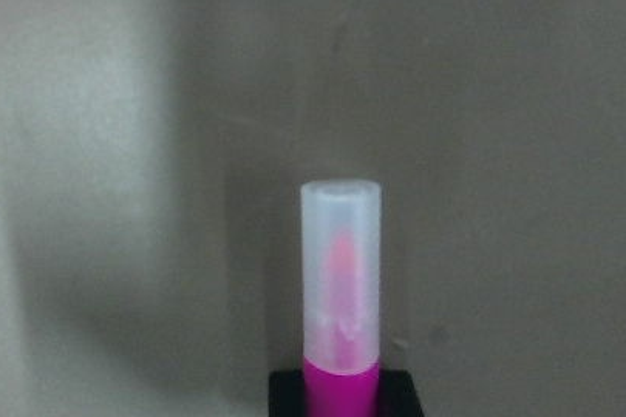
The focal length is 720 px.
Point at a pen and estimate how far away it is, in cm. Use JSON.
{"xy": [339, 210], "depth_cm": 13.7}
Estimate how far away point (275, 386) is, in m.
0.146
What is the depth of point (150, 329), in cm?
15.2
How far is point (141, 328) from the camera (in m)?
0.152
